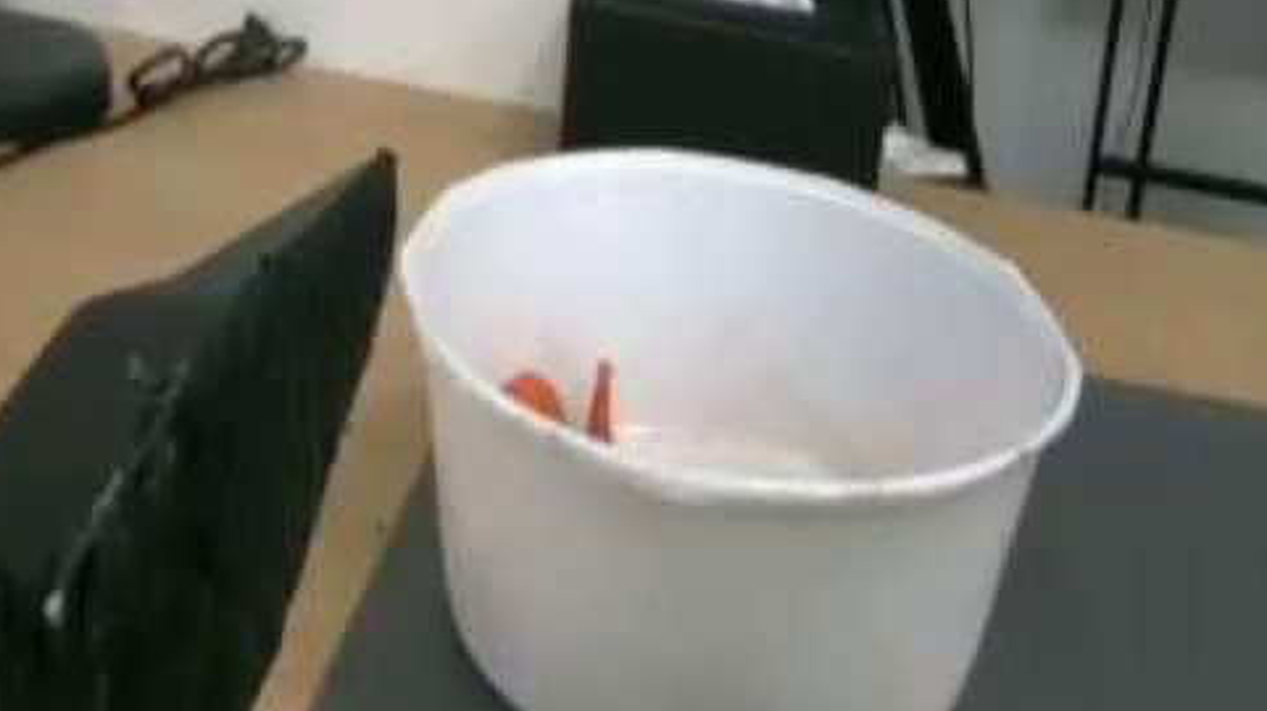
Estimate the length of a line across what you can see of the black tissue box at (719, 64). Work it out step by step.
Actual size ≈ 19.9 cm
Endpoints: (567, 45), (891, 86)
Size in the image = √((891 − 567)² + (86 − 45)²) = 327 px
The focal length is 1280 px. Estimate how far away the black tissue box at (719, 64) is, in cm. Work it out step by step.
Depth = focal length × actual size ÷ size in the image = 1280 × 19.9 ÷ 327 = 77.9 cm
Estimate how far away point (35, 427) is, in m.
0.088
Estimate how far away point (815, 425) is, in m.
0.545
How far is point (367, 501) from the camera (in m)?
0.502
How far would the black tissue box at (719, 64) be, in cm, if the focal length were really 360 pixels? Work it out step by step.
Depth = focal length × actual size ÷ size in the image = 360 × 19.9 ÷ 327 = 21.9 cm
